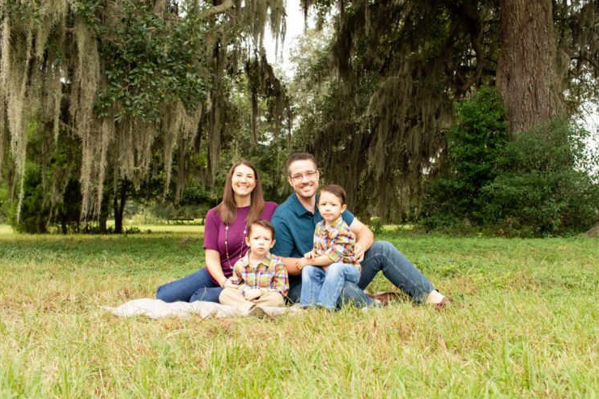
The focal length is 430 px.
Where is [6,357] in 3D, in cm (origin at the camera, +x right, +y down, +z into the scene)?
(-118, 64, 173)

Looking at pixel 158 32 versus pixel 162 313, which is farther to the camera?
pixel 158 32

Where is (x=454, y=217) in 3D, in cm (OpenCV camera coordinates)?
(383, 44, 1070)

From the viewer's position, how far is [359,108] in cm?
1271

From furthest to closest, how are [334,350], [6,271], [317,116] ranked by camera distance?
[317,116]
[6,271]
[334,350]

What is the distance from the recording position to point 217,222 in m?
3.41

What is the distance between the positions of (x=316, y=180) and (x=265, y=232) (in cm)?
58

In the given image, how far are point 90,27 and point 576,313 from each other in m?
6.90

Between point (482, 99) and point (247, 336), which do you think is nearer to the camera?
point (247, 336)

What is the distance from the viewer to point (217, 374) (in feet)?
5.28

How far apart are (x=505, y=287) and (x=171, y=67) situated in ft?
18.4

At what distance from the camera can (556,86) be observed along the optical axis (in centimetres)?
984

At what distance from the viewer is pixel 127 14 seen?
6516 mm

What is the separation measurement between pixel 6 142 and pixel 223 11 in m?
4.50

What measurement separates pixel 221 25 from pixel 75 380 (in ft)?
26.0

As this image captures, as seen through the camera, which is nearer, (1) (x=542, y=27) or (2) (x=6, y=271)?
(2) (x=6, y=271)

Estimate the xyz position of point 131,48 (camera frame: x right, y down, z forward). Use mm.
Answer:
(-2536, -2285, 6486)

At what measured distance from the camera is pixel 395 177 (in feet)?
40.0

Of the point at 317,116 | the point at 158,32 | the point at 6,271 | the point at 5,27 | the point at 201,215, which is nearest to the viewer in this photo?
the point at 6,271

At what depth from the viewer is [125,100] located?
21.0ft

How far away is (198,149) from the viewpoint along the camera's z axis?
10.0 metres

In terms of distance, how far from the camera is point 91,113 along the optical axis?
668cm

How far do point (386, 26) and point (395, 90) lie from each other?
216 cm
